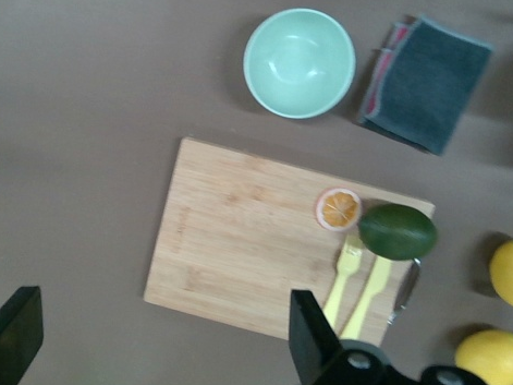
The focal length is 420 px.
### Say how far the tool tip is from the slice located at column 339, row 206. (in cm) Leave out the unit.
41.2

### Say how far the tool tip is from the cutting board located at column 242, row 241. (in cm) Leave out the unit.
40.1

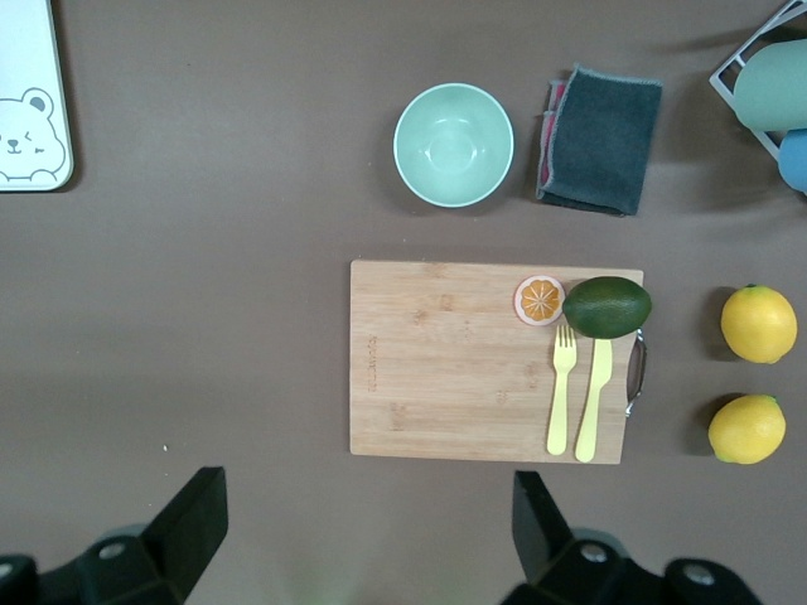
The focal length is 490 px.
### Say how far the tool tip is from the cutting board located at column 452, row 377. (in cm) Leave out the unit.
41.3

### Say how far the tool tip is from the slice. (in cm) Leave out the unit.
41.8

